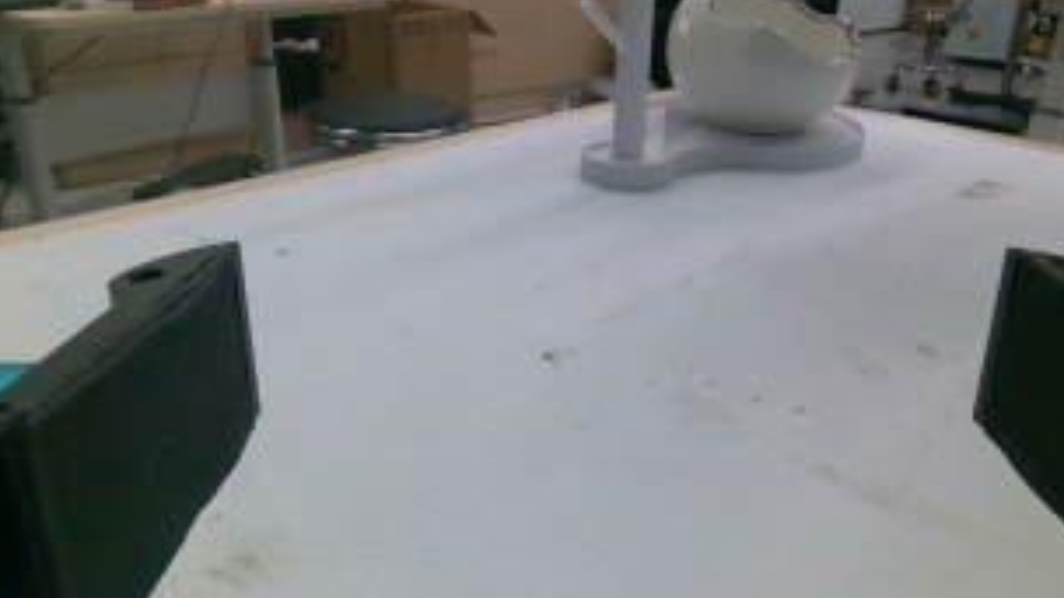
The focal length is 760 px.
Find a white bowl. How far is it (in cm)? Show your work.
Location: (764, 54)
Edge pixels: (673, 23), (838, 100)
Span in pixels = √((838 - 673)² + (100 - 23)²) = 182 px
Real span ≈ 12.5 cm
Depth = focal length · real span / span in pixels = 760 · 12.5 / 182 = 52.2 cm
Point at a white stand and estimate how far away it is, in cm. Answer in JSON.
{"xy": [638, 162], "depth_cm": 47.8}
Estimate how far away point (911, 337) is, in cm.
31.1
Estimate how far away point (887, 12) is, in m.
4.41
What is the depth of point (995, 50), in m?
3.39
